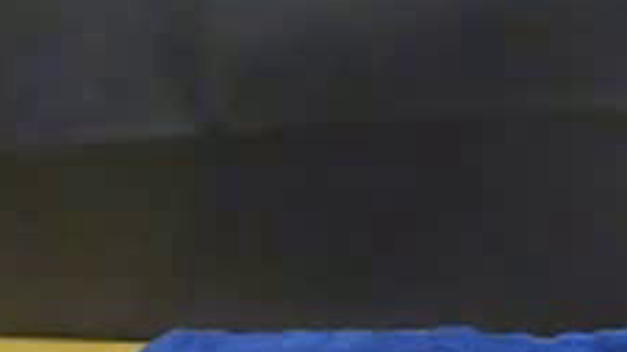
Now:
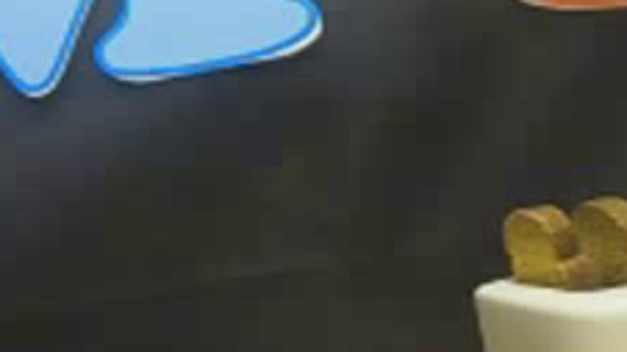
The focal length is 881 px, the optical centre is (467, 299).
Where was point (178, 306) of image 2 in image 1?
[552, 137]
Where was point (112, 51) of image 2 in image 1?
out of view
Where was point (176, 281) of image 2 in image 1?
[555, 109]
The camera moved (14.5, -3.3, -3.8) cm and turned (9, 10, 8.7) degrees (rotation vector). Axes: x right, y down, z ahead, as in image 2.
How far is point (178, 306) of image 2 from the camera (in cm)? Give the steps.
In image 1: (552, 137)
Lens distortion: too large to triangulate
Estimated depth ≈ 58.4 cm
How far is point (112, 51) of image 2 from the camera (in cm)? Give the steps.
In image 1: out of view, so can't triangulate
Estimated depth ≈ 55.2 cm
